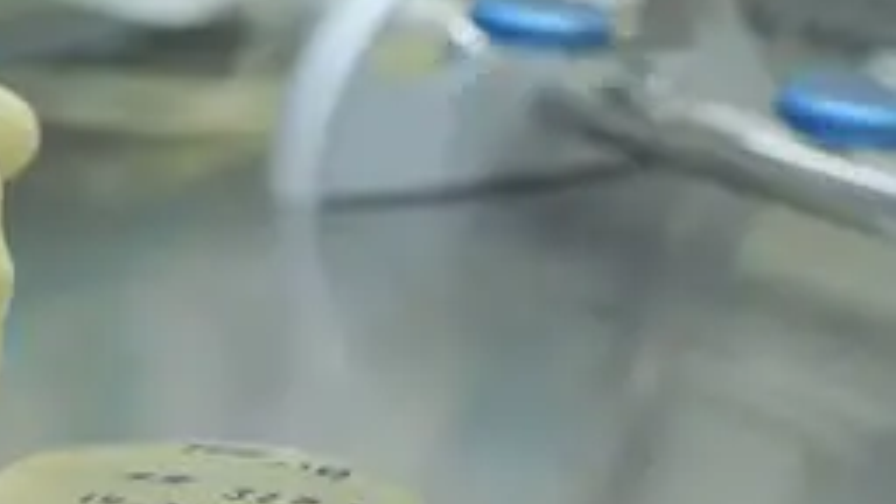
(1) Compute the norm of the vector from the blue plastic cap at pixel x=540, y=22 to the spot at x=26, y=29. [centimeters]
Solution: It's about 22.7 cm.
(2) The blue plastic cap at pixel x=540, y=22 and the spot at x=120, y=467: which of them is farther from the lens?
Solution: The blue plastic cap at pixel x=540, y=22, by depth.
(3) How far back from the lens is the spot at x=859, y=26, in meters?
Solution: It's about 1.120 m away.
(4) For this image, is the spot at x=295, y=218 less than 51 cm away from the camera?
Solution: Nope
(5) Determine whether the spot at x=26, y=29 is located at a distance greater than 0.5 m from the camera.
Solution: Yep
